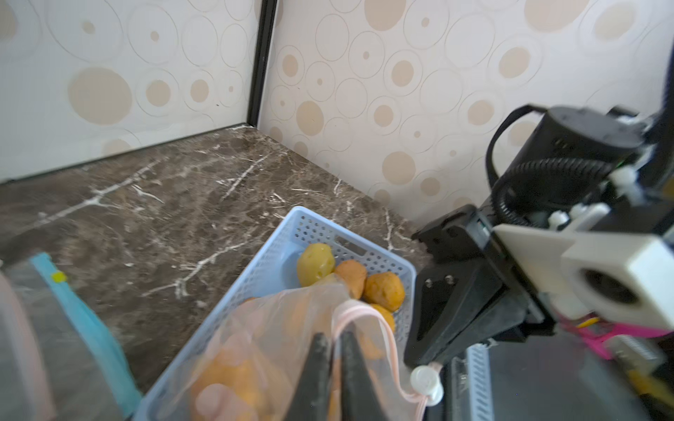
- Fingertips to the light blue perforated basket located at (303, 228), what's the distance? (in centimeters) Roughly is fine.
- Close to 38 cm.
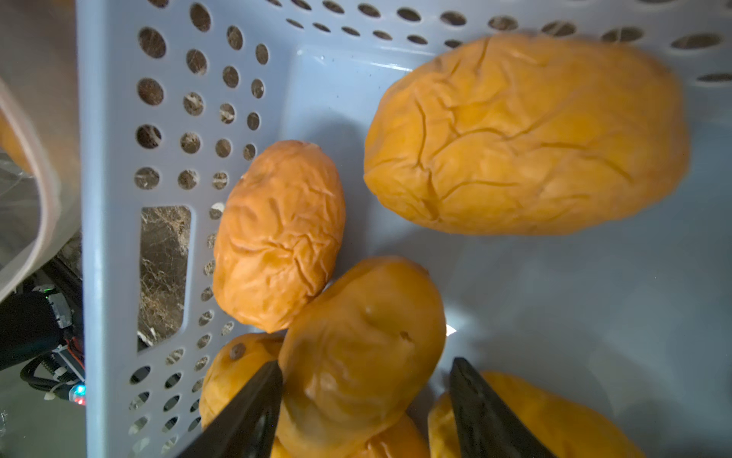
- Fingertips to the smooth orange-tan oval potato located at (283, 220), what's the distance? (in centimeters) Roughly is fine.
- Close to 6 cm.
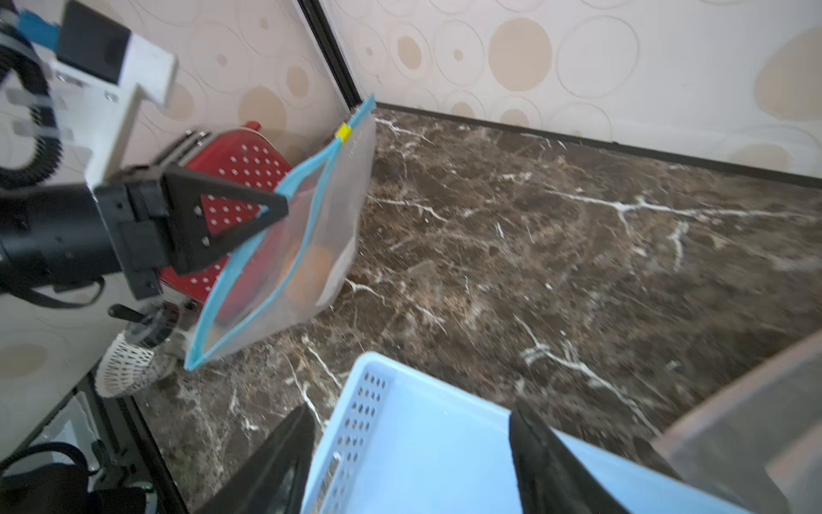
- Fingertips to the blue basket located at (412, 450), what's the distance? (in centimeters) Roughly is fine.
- Close to 27 cm.
